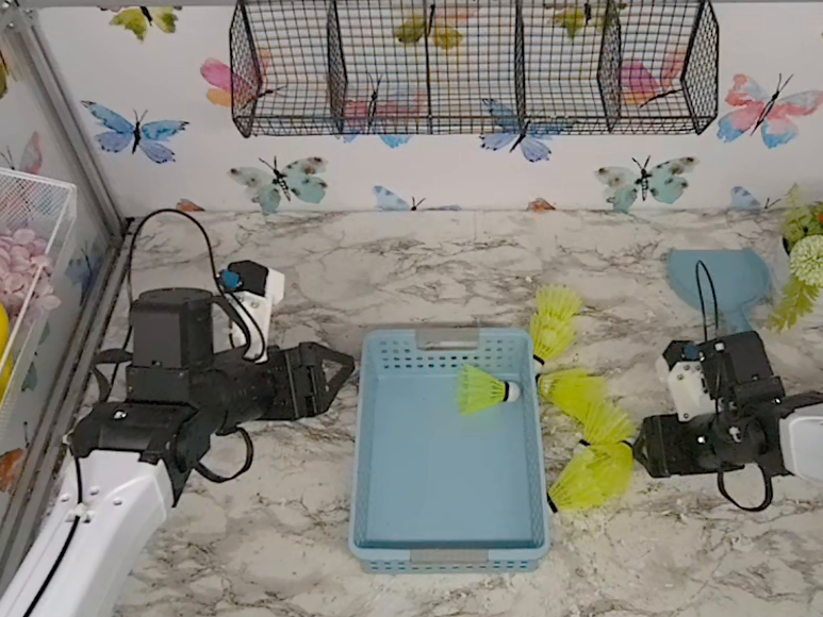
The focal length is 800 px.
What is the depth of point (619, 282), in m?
1.167
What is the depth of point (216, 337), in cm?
110.3
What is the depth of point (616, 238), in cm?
122.5
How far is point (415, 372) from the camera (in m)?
1.041
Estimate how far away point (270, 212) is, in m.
1.258
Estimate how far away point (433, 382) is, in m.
1.047
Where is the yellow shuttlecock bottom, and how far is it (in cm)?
(476, 387), 99.7 cm
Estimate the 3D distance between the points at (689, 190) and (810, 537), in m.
0.546
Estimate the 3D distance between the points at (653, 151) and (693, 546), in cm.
56.7
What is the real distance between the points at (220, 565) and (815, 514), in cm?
68.7
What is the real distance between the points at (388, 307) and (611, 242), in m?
0.357
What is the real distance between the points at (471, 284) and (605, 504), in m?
0.375
